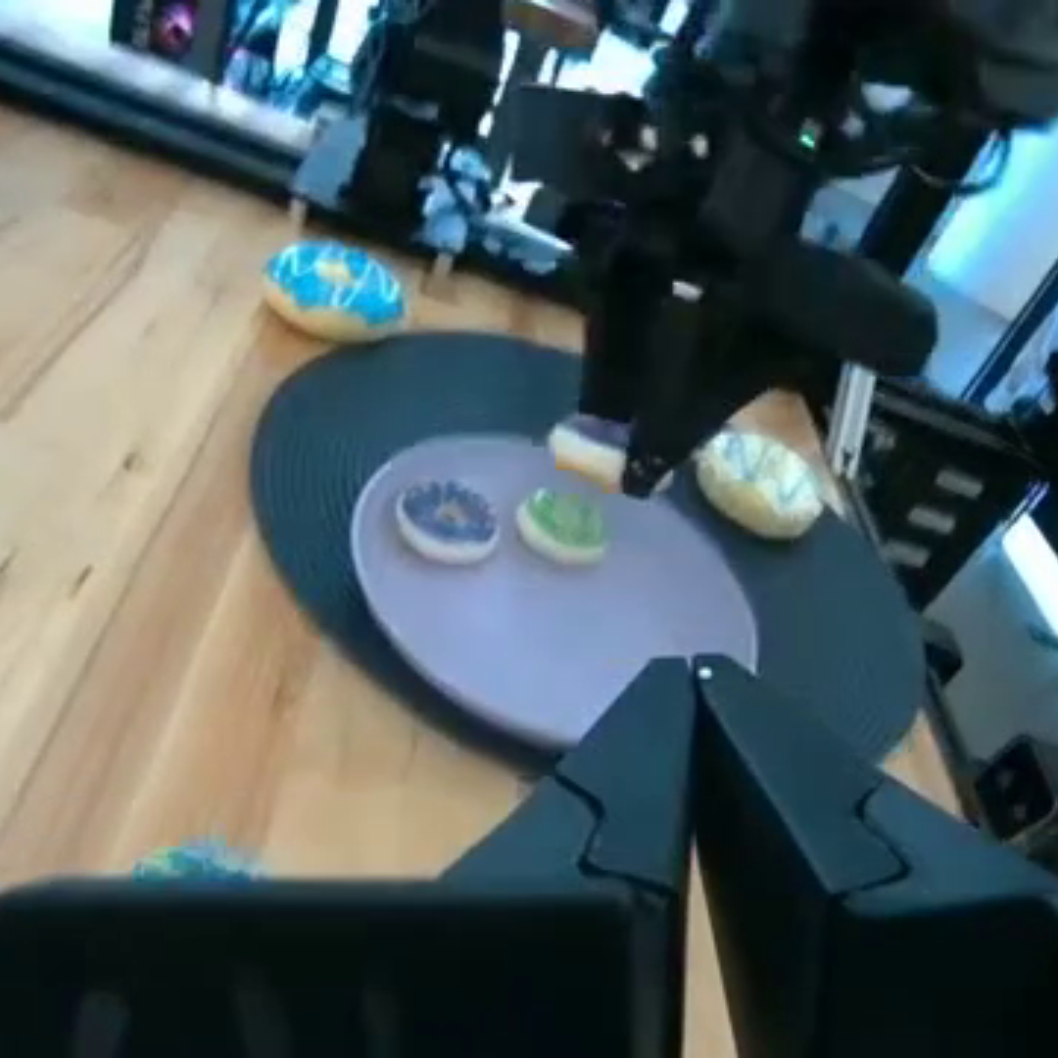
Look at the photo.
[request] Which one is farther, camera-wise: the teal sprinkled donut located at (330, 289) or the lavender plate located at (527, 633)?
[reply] The teal sprinkled donut.
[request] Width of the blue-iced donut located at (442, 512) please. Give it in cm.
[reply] Around 4.8 centimeters.
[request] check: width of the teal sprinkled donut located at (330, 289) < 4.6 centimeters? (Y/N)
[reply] N.
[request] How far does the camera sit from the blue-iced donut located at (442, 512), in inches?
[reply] Around 17.8 inches.
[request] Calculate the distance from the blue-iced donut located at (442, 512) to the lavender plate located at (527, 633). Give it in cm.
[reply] Around 7.1 centimeters.
